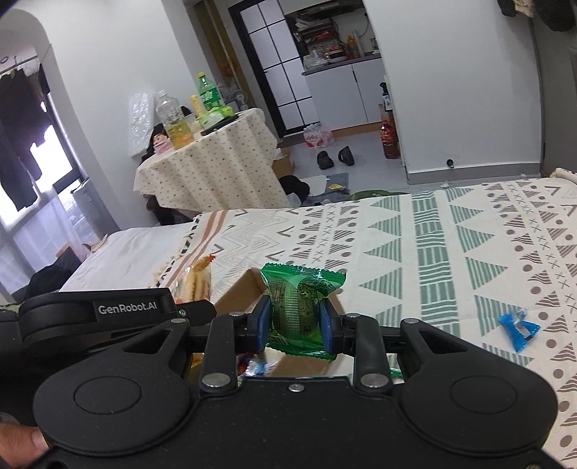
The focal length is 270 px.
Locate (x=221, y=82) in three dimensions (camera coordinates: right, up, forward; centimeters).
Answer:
(-87.2, 181.1, 267.5)

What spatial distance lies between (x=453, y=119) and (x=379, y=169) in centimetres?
64.5

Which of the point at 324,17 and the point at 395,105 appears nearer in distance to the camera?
the point at 395,105

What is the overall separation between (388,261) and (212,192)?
0.676 m

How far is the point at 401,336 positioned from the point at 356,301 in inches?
12.36

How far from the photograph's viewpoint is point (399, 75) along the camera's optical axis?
3.661 ft

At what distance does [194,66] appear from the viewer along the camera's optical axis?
139.7cm

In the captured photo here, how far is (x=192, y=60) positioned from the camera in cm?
137.8

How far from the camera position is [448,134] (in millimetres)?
1213

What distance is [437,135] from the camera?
124.2 cm

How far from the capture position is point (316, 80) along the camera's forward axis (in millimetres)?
2243

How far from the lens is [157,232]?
2.980 ft

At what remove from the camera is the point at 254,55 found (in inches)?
103.32

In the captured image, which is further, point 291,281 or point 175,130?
point 175,130

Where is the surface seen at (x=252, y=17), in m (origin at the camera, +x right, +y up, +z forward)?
(-0.497, 2.540, 2.298)

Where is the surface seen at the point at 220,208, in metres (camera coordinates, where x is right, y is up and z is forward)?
(-0.259, 0.100, 0.897)

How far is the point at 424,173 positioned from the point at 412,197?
992 millimetres

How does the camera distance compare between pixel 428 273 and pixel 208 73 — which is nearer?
pixel 428 273

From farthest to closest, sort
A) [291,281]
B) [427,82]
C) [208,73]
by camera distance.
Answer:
[208,73], [427,82], [291,281]

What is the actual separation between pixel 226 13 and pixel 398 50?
252.1cm

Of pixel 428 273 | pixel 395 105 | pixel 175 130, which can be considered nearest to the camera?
pixel 428 273

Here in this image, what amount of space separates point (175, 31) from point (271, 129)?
6.677 ft

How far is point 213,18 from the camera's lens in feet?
7.479
